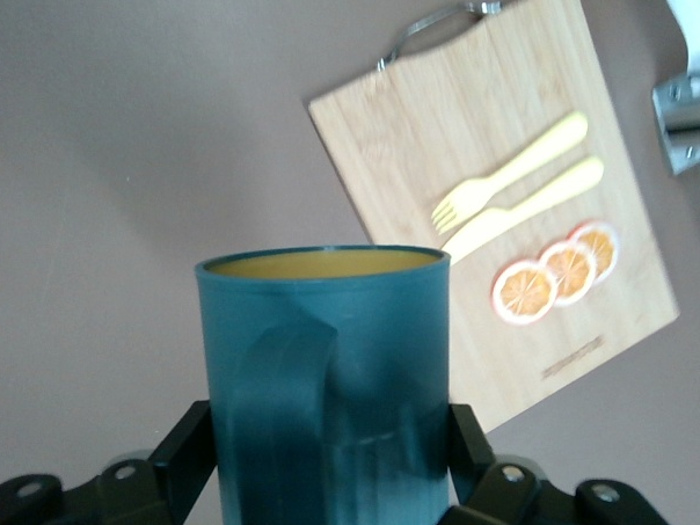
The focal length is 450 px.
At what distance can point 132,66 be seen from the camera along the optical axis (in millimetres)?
322

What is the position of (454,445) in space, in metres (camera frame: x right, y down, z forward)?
(0.032, 0.057, 0.137)

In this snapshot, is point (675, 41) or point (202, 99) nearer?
point (202, 99)

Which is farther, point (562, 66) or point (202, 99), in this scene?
point (562, 66)

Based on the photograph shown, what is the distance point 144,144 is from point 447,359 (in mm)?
293

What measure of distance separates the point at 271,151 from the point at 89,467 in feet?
0.960

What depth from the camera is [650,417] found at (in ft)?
1.514

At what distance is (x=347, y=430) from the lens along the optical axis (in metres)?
0.108

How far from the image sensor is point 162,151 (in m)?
0.335

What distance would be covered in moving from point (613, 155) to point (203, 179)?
1.132ft

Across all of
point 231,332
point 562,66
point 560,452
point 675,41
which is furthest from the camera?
point 560,452

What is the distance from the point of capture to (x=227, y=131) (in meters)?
0.341

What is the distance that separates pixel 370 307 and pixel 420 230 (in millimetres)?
268

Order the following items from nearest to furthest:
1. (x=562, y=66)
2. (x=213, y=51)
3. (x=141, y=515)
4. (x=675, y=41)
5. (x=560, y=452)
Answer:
(x=141, y=515)
(x=213, y=51)
(x=562, y=66)
(x=675, y=41)
(x=560, y=452)

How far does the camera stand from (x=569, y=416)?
44.2 centimetres

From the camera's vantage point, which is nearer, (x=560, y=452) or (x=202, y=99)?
(x=202, y=99)

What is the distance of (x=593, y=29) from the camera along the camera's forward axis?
0.377m

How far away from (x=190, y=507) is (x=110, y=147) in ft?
0.927

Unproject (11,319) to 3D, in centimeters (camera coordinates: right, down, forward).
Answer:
(-25.0, 4.2, 33.5)

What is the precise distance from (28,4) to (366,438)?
1.197 ft

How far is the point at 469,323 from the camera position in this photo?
38.7cm

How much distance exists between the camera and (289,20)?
1.102 feet

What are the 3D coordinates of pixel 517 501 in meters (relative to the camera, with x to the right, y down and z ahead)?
(0.037, 0.052, 0.097)
